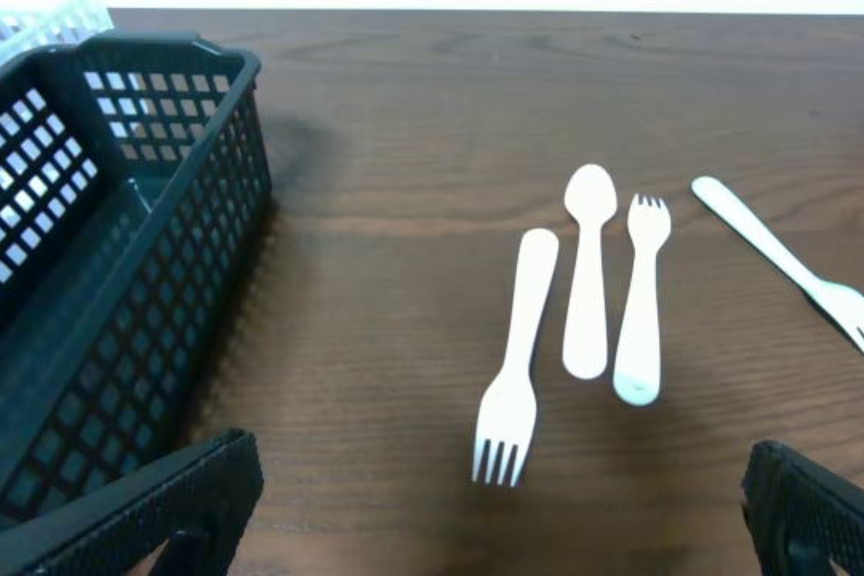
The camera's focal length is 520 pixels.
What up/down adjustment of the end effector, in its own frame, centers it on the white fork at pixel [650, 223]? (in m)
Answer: You'd move 0.029 metres down.
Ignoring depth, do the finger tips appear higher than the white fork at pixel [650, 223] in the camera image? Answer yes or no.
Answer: No.
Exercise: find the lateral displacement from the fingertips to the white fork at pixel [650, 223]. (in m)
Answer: Just about 0.095 metres right.
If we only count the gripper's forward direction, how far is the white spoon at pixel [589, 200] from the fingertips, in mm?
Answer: Around 260 millimetres to go.
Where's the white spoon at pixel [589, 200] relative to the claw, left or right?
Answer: Right for the white spoon at pixel [589, 200].
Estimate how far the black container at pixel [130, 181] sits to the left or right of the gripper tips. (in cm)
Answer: Roughly 23.9 centimetres left.
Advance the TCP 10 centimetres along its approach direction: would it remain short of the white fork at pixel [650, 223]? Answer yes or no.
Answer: yes
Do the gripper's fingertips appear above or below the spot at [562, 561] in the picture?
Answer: The gripper's fingertips appear above the spot at [562, 561] in the picture.
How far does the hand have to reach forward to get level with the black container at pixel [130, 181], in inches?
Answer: Still 10.1 inches.
